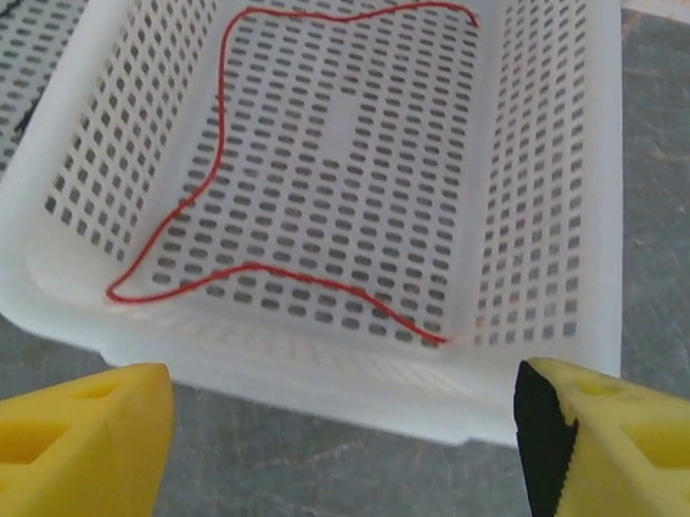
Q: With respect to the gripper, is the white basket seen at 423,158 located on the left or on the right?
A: right
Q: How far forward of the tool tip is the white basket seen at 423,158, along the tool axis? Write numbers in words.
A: two hundred seventy-one millimetres
